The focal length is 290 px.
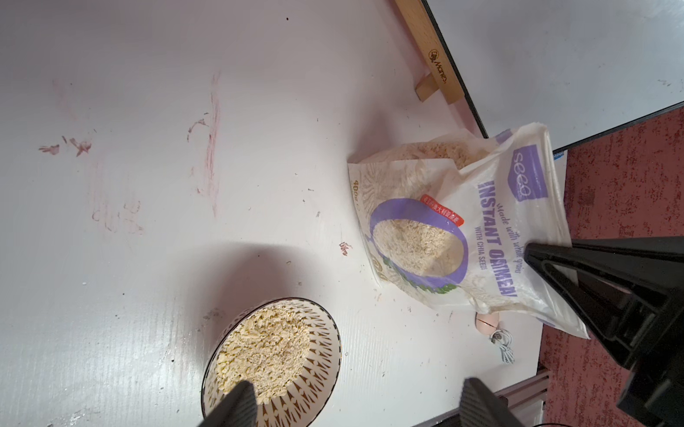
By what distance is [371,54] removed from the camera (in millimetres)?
340

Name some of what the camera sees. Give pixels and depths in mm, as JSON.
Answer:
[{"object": "wooden stand", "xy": [422, 35], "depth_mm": 312}]

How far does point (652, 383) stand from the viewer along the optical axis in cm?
14.4

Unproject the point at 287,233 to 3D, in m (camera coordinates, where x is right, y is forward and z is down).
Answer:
(-0.053, 0.294, 0.019)

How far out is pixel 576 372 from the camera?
2.054 ft

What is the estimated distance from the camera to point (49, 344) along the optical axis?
20.5 centimetres

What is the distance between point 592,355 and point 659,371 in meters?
0.636

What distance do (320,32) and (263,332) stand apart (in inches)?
10.79

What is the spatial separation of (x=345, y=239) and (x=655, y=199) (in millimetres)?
676

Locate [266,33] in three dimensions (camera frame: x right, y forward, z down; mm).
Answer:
(-67, 276, -151)

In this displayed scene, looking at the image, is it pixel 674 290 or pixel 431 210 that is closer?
pixel 674 290

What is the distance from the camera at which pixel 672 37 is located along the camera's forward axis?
267 millimetres

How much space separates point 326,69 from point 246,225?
16.9 cm

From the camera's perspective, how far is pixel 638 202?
1.903 ft

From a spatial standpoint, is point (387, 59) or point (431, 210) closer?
point (431, 210)

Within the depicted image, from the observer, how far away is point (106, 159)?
21.9 cm

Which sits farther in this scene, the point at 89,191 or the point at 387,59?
the point at 387,59

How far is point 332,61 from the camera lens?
31.3 cm
